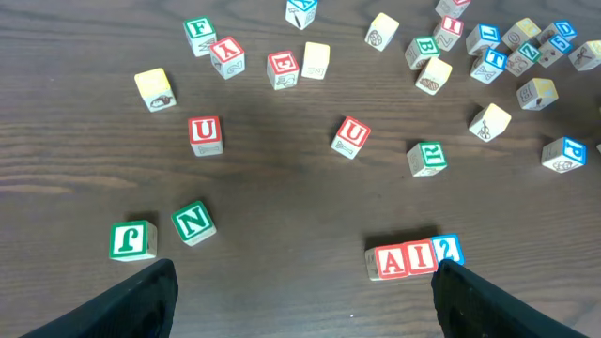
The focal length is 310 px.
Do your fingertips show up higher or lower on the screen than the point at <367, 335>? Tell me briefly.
The fingertips are higher in the camera image.
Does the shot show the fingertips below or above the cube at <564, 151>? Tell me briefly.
The fingertips appear below the cube at <564, 151> in the shot.
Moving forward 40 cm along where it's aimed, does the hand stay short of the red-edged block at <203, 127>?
no
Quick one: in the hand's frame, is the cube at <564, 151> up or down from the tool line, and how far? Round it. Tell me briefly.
Move 7 cm down.
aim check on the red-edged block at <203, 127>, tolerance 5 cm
no
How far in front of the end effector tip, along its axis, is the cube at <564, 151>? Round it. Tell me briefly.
Roughly 27 cm.
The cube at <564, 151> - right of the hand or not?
yes
